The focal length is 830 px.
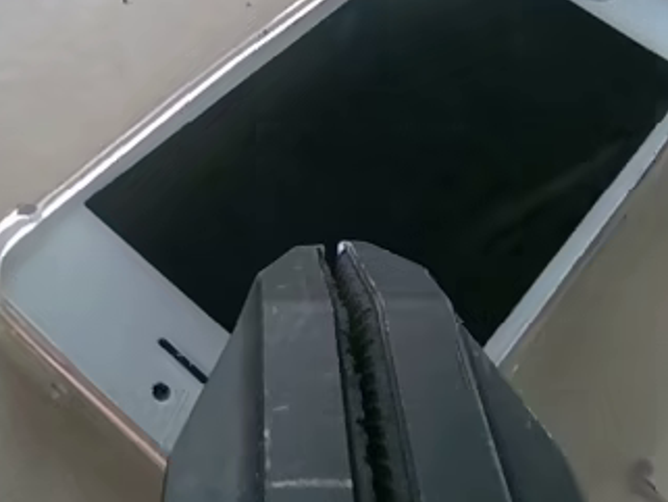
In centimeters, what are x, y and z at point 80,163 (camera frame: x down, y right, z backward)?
(-1.4, -4.0, -12.6)

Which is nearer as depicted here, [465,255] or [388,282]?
[388,282]

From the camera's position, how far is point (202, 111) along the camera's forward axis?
124 mm

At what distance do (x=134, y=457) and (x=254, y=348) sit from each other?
0.120 ft

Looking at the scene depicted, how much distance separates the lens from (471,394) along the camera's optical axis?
69 mm

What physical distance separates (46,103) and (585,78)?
0.094 metres

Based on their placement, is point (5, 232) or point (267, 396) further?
point (5, 232)

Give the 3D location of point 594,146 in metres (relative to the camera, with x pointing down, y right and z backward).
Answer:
(-0.018, 0.044, -0.143)

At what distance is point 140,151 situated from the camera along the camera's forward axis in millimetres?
118

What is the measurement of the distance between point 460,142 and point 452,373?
0.074m

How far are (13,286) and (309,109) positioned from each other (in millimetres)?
56

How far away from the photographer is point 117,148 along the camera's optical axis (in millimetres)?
118

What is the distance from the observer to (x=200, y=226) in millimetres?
115

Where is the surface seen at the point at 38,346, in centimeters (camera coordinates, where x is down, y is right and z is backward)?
(1.2, -3.6, -9.8)

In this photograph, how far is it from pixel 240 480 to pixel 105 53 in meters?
0.097

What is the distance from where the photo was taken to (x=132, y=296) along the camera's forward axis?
0.344ft

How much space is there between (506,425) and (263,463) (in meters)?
0.020

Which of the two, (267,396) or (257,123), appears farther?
(257,123)

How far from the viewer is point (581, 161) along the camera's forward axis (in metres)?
0.141

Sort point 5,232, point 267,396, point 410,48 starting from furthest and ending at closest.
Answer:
1. point 410,48
2. point 5,232
3. point 267,396

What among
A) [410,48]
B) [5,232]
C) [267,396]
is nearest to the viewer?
[267,396]

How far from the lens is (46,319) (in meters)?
0.100

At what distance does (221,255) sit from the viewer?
0.114 metres
